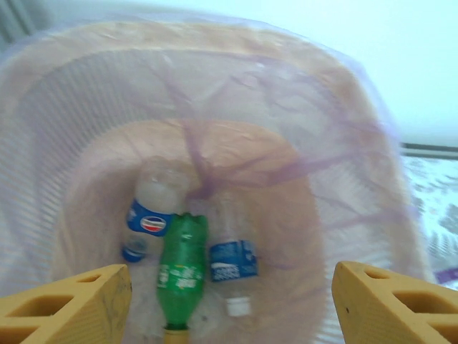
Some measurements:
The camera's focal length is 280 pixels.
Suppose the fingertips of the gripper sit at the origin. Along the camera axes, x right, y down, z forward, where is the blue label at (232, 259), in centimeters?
(0.7, 7.6, 26.2)
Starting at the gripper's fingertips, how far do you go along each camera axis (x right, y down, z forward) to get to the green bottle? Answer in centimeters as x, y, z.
(-5.5, 8.2, 24.9)
